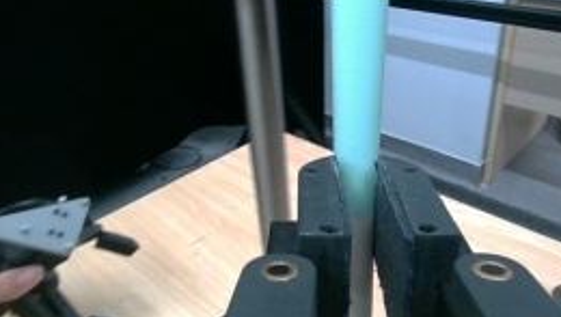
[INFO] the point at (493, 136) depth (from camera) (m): 1.56
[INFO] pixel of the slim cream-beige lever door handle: Not in frame.
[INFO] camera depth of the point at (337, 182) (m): 0.09
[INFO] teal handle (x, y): (359, 46)
